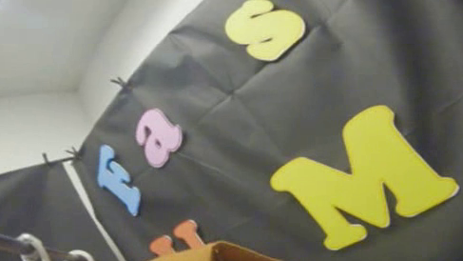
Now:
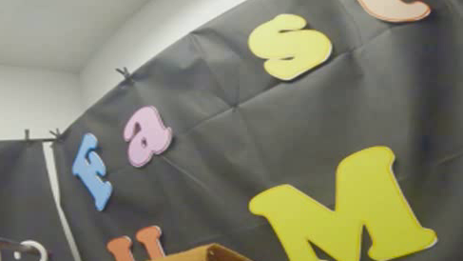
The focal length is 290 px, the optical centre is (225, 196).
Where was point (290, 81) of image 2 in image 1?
[275, 61]
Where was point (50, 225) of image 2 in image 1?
[92, 237]
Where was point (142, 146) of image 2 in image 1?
[156, 147]
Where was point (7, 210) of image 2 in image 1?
[48, 230]
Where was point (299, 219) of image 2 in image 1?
[321, 188]
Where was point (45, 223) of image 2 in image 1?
[86, 236]
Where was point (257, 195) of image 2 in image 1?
[276, 173]
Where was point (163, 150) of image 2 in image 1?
[177, 147]
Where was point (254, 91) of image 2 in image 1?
[245, 77]
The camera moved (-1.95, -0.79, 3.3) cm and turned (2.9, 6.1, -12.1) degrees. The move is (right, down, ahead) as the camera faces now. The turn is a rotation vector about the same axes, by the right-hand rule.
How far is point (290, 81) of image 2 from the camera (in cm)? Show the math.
Same point in image 1: (275, 61)
Lens distortion: too large to triangulate
Estimated depth ≈ 60.7 cm
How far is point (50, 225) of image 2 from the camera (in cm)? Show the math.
Same point in image 1: (92, 237)
Lens distortion: too large to triangulate
Estimated depth ≈ 110.5 cm
